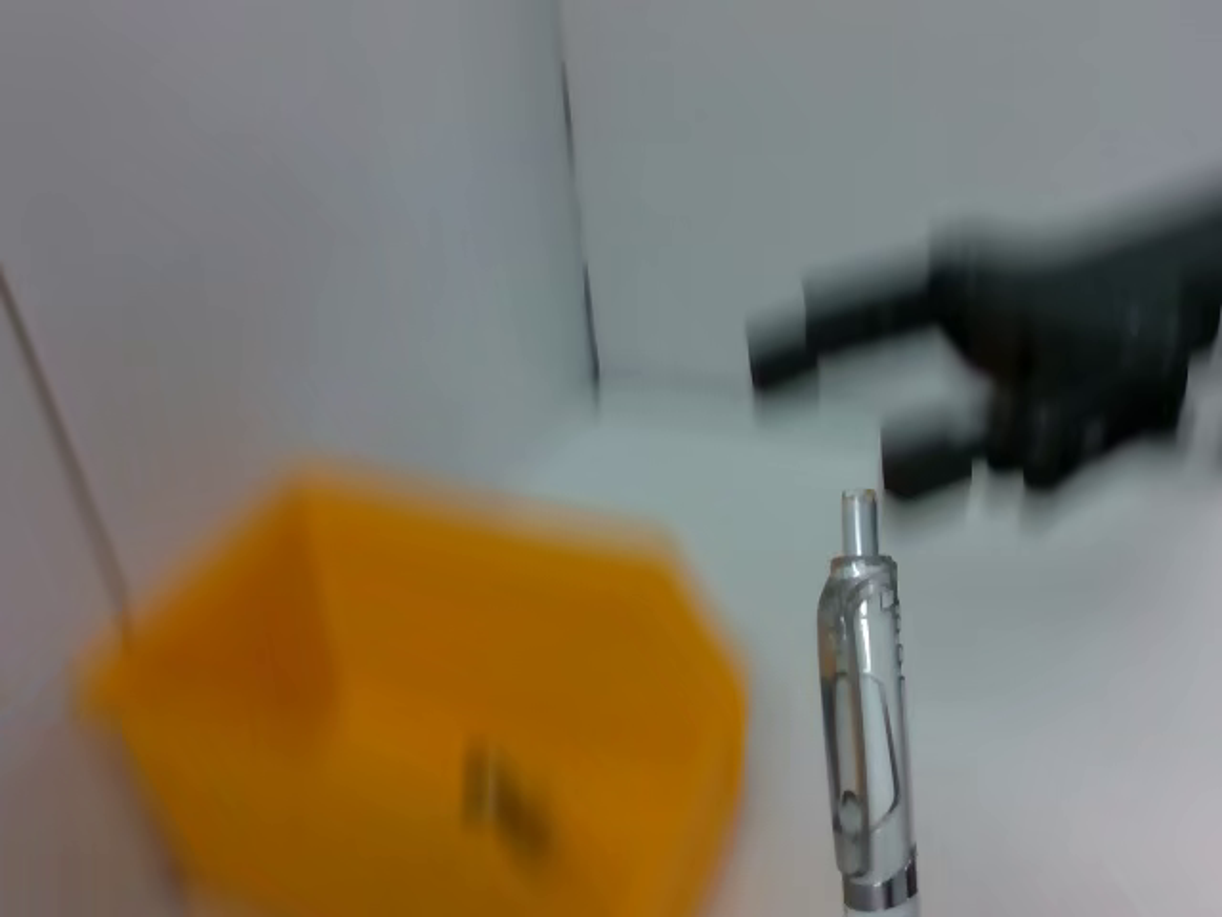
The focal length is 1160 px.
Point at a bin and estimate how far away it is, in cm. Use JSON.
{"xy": [419, 717], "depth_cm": 55.7}
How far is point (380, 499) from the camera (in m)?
0.51
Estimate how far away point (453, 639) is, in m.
0.52
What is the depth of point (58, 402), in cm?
41.3
